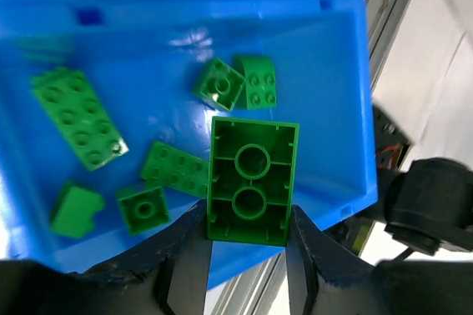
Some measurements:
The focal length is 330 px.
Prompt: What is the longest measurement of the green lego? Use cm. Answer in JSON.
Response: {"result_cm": 4.8}

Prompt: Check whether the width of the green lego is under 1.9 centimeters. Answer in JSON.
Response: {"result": false}

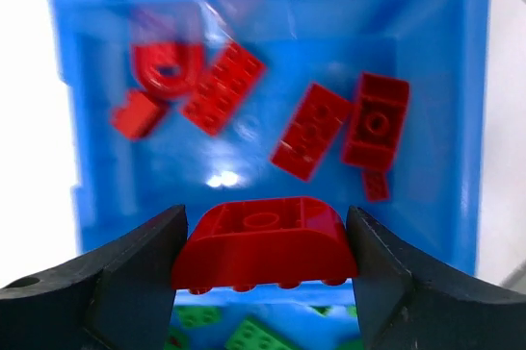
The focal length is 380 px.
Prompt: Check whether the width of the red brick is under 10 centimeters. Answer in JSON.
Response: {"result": true}

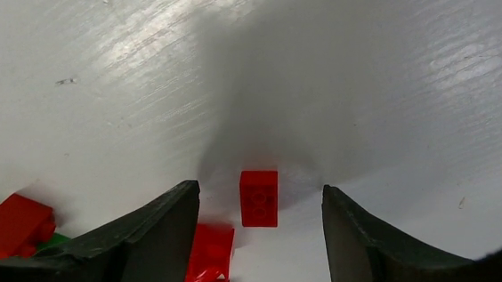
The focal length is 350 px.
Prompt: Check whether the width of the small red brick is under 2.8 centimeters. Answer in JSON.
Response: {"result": true}

